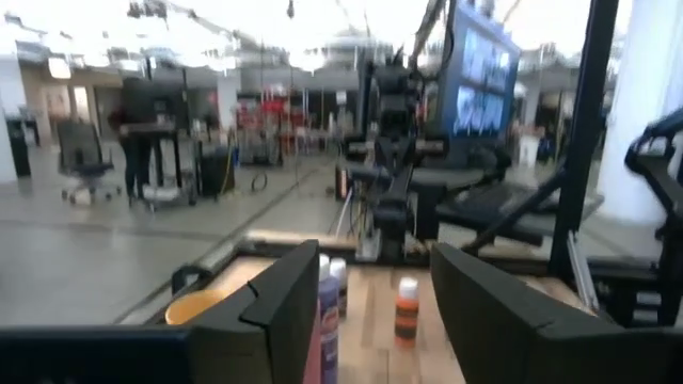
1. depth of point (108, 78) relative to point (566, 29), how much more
96 cm
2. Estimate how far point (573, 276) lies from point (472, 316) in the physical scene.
80 cm
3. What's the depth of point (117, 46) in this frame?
397 cm
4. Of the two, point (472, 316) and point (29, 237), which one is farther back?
point (29, 237)
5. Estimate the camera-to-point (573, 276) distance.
72 cm
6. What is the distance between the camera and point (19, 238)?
249 cm
